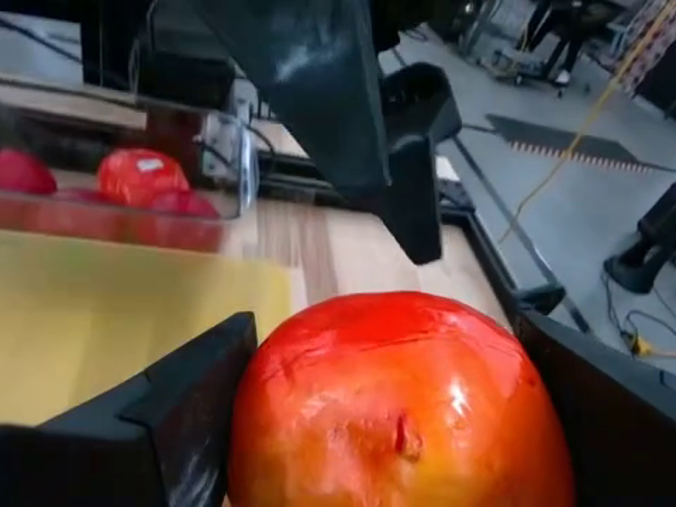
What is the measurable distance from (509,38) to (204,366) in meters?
5.579

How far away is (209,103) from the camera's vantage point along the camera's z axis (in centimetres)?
44.8

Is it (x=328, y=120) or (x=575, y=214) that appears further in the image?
(x=575, y=214)

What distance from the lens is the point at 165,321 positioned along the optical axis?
36.6 centimetres

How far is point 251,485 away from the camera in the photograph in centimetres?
7.7

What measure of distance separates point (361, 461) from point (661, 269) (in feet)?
11.175

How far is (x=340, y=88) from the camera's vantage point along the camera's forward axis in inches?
4.52

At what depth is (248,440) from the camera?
0.264 ft

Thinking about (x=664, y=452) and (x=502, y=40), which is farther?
(x=502, y=40)

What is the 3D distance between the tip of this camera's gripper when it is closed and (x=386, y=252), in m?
0.420

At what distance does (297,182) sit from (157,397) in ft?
1.574

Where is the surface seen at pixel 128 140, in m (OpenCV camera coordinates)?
(-0.212, -0.115, 0.465)

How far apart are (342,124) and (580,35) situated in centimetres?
546.2

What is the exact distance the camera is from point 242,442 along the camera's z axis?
0.082 metres

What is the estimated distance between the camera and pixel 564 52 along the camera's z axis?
4747 mm

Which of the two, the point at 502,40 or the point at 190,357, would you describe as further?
the point at 502,40

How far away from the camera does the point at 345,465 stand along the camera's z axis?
0.073 m

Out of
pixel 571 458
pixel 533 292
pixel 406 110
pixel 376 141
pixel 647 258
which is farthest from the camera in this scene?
pixel 647 258

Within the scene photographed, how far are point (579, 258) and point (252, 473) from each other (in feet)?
9.466

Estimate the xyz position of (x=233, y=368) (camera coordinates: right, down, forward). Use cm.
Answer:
(-2.1, 2.2, 9.0)

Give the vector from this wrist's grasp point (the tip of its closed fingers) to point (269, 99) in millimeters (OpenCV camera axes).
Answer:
(-29, -59, 10)

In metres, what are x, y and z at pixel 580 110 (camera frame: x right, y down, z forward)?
(2.494, -1.468, 4.659)

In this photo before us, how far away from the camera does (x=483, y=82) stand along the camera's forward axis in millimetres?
4587

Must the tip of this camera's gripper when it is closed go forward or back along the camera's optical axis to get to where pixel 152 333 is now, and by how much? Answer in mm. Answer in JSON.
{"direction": "forward", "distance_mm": 246}

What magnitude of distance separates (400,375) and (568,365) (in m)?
0.033

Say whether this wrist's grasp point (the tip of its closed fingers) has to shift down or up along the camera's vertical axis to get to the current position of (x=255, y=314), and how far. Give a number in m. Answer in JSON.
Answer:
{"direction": "down", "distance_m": 0.034}

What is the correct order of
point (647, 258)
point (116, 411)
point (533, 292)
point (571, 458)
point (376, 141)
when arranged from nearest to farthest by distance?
point (116, 411), point (571, 458), point (376, 141), point (533, 292), point (647, 258)
